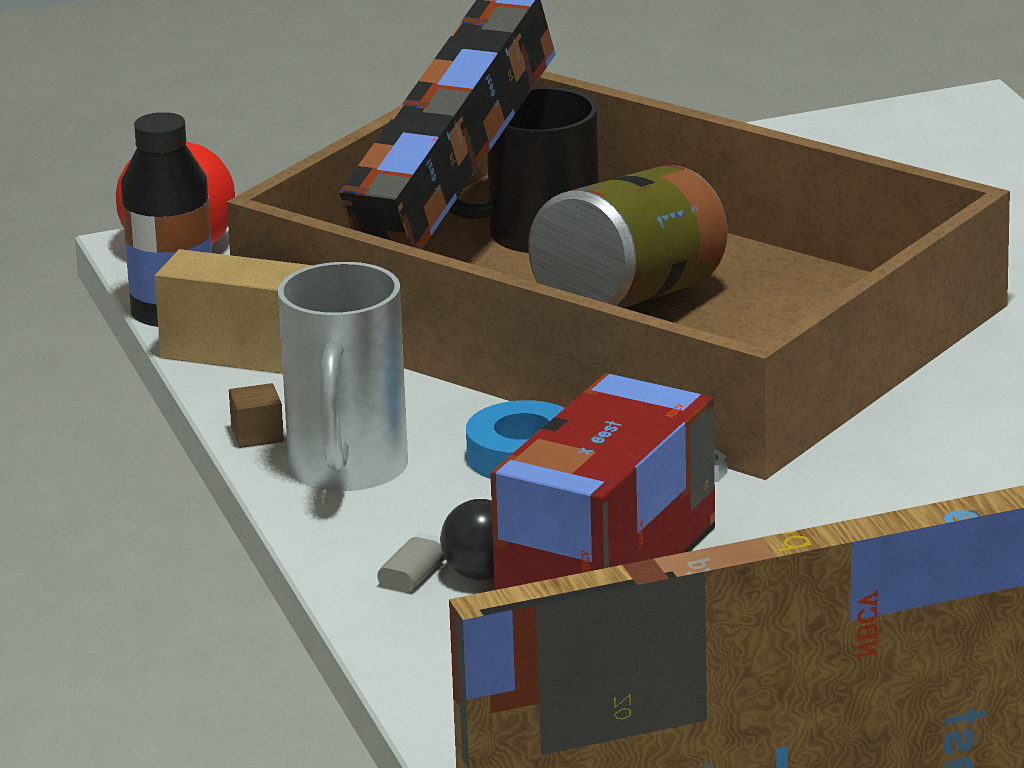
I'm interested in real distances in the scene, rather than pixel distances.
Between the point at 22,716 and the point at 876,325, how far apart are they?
4.093 ft

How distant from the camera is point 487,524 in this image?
2.304 meters

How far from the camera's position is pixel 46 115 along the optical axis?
4614 mm

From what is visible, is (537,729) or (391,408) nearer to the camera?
(537,729)

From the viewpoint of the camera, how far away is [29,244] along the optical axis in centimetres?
432.9

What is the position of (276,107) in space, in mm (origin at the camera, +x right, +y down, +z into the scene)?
(-248, -291, 4614)

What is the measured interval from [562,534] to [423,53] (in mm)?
2513

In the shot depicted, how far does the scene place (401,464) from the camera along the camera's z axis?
243.6cm

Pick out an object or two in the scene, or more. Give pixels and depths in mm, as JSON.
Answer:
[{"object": "mug", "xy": [536, 162], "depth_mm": 2652}, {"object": "bottle", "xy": [161, 206], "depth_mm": 2575}]

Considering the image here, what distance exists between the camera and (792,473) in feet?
7.952

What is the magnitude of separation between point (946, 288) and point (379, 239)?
0.329m

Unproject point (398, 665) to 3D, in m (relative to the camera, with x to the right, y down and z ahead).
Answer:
(-0.058, 0.145, 2.252)

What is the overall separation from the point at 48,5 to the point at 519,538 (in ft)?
8.897

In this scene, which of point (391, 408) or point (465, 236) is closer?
point (391, 408)

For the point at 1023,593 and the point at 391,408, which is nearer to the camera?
the point at 1023,593

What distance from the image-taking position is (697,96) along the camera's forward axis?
4605 mm

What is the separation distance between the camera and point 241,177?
4457 mm

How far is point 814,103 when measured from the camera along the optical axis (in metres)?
4.579
